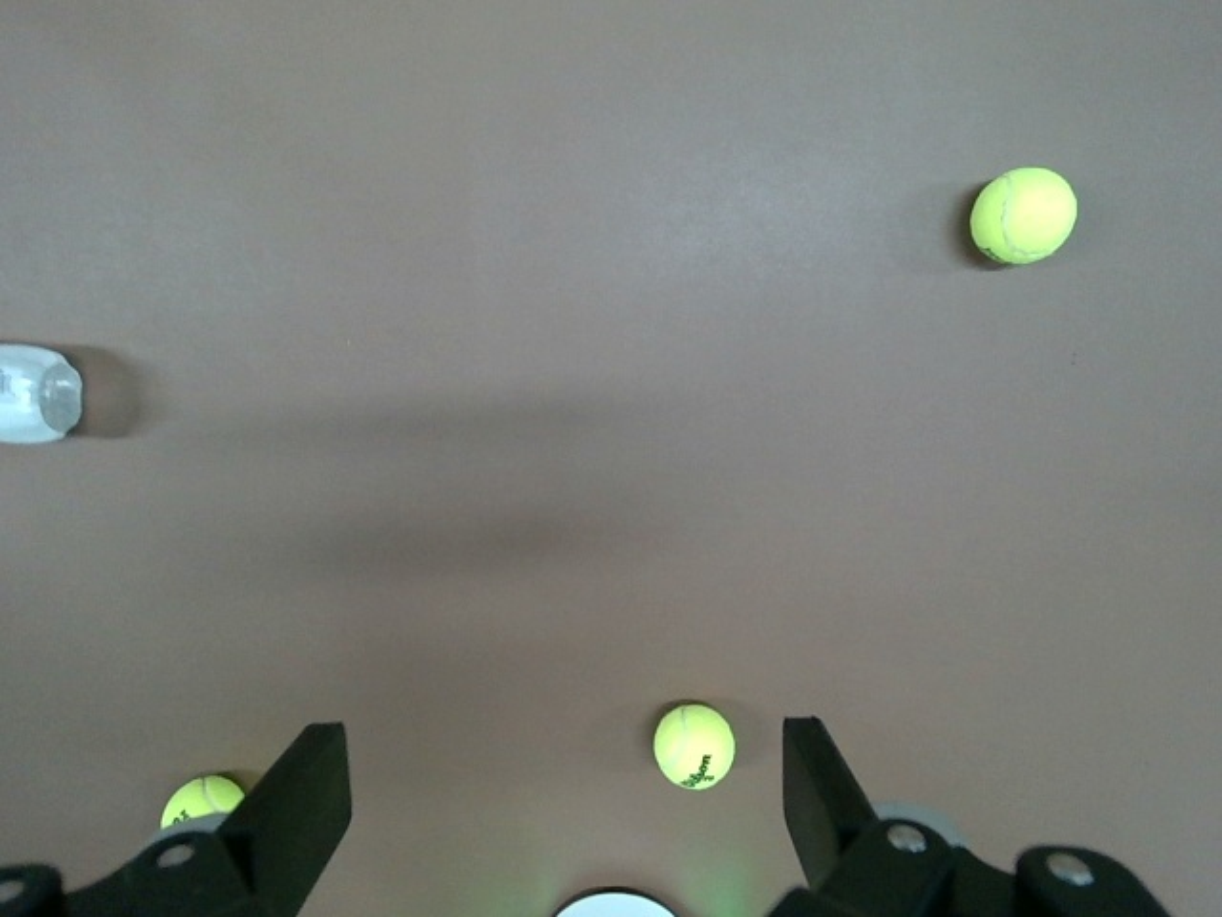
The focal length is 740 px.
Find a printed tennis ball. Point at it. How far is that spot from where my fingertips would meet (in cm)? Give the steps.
Where the fingertips would meet: at (567, 730), depth ≈ 16.4 cm
Printed tennis ball: at (1024, 214), depth ≈ 50.2 cm
Ahead = object depth - fingertip depth = 50.2 - 16.4 = 33.8 cm
Right of the fingertips ≈ 29.1 cm
Down from the fingertips ≈ -22.9 cm
Distance = √(ahead² + right² + down²) = √(33.8² + 29.1² + (-22.9)²) = 50.1 cm
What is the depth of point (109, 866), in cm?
71.3
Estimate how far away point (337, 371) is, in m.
0.60
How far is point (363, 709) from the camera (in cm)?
66.8
